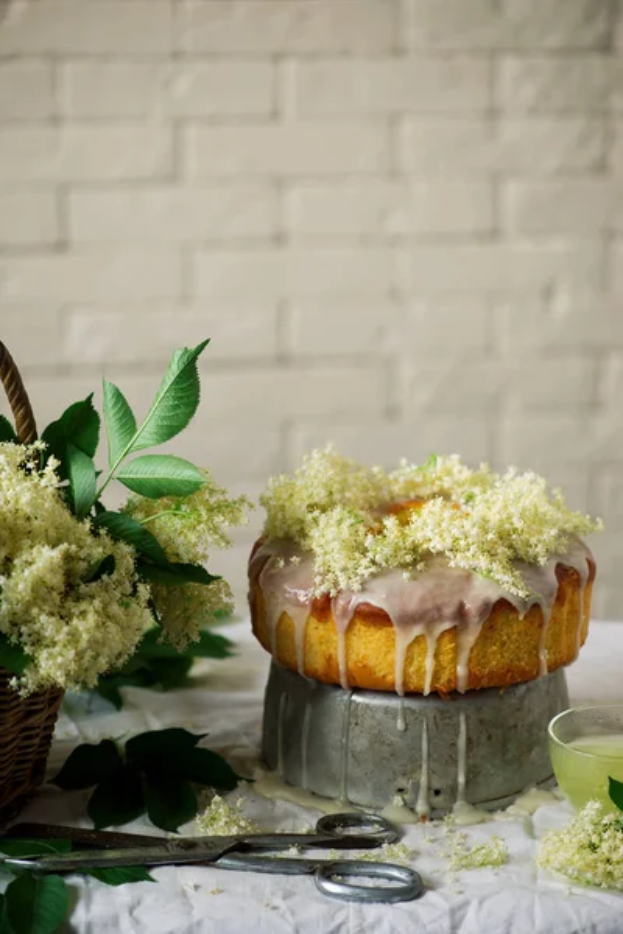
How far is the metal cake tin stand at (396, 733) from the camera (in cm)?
121.4
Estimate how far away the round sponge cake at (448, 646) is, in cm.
120.2
